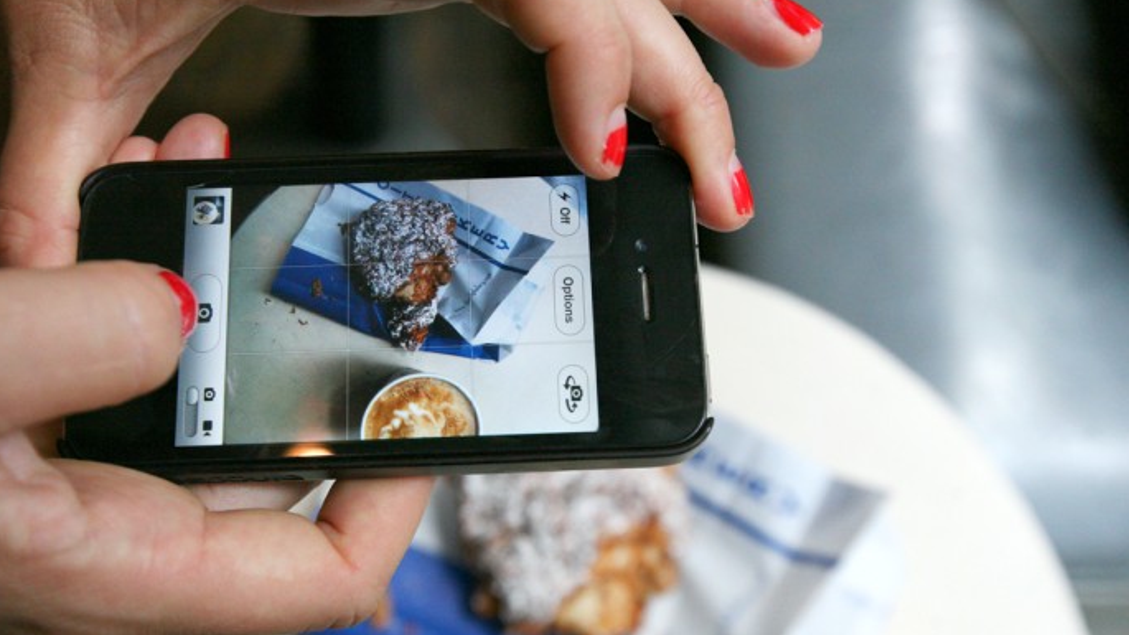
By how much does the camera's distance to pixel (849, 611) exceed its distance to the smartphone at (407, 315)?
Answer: Roughly 0.045 meters
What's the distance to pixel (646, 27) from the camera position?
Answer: Roughly 0.254 meters
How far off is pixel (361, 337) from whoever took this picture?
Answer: Roughly 0.254 meters
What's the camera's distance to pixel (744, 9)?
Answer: Roughly 0.263 meters
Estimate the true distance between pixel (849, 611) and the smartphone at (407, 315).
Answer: Roughly 0.120 meters
